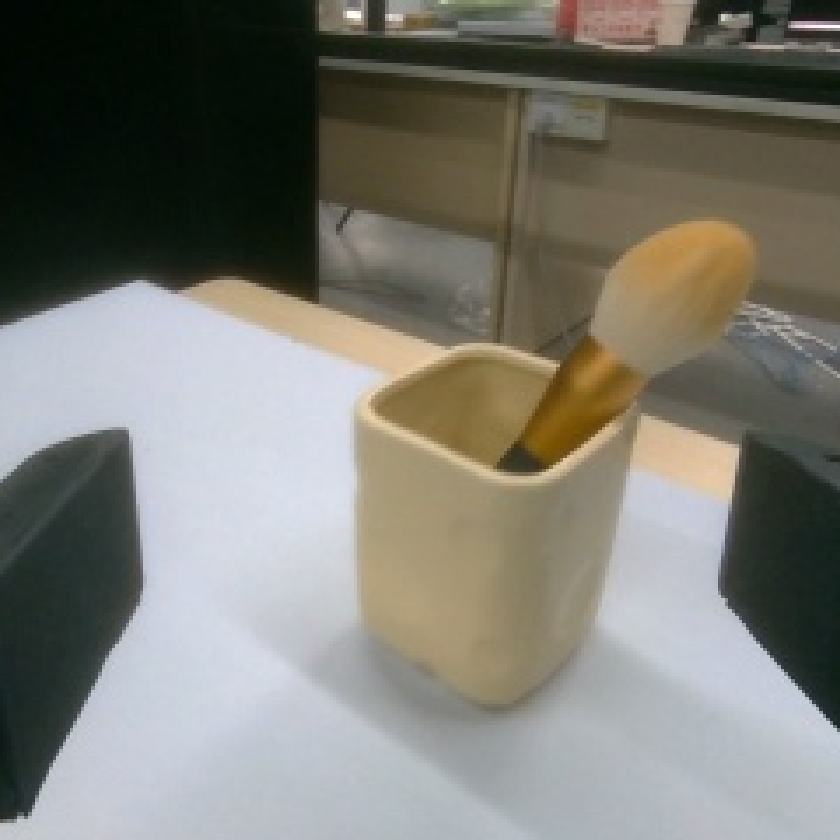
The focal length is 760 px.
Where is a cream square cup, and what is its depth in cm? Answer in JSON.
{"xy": [481, 540], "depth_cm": 24.4}
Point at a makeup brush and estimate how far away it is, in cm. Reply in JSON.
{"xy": [677, 285], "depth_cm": 23.5}
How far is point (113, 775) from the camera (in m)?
0.268
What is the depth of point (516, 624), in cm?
26.0
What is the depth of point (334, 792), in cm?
26.2
